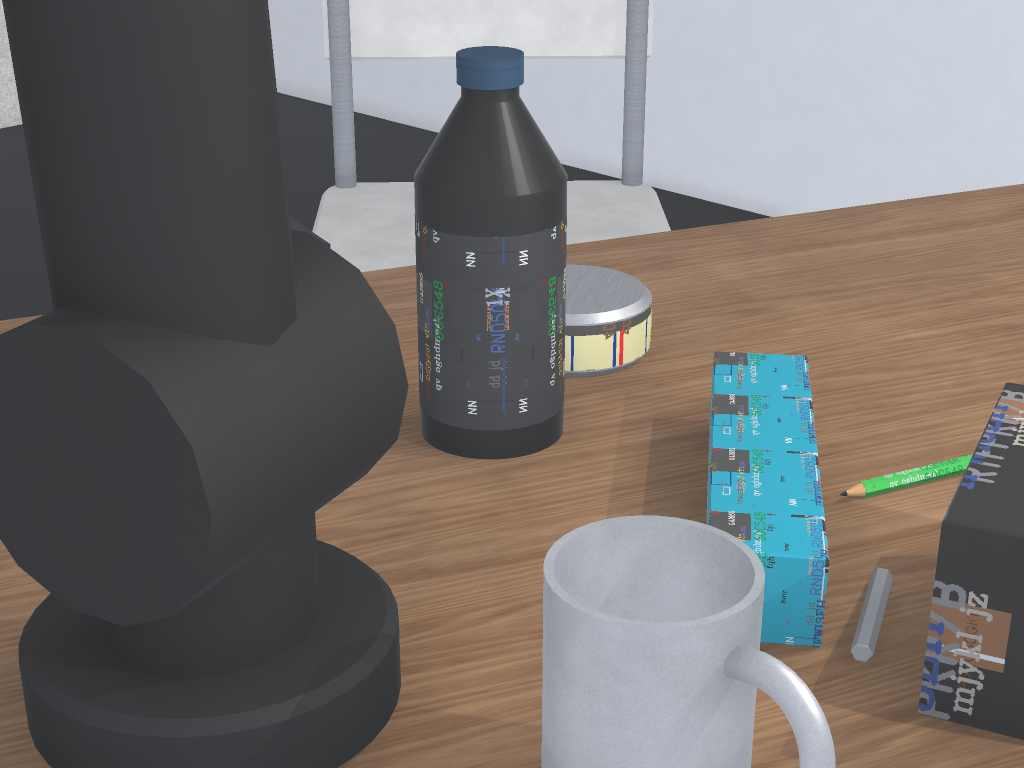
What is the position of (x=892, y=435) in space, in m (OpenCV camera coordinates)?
(0.184, 0.025, 0.761)

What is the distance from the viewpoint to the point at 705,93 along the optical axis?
349.5 cm

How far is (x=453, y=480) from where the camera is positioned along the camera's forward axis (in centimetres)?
71.8

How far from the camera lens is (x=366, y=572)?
1.884ft

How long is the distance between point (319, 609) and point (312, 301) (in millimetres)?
111

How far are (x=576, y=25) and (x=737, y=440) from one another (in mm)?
1428

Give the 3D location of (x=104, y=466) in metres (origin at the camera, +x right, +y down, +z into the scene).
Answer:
(-0.121, 0.024, 0.467)

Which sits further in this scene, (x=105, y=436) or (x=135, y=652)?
(x=135, y=652)

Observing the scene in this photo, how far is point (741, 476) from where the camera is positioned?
2.088 feet

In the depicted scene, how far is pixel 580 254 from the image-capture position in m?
1.006

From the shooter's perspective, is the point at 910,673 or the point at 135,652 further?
the point at 910,673

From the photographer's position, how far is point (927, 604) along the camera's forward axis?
62.0 centimetres

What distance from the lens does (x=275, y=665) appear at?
51.9 centimetres

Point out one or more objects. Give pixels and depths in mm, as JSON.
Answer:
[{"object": "pencil", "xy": [909, 477], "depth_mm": 708}]

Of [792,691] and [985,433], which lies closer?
[792,691]

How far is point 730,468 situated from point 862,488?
0.286 feet

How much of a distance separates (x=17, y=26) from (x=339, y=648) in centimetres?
22.3

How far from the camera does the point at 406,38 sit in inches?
79.17
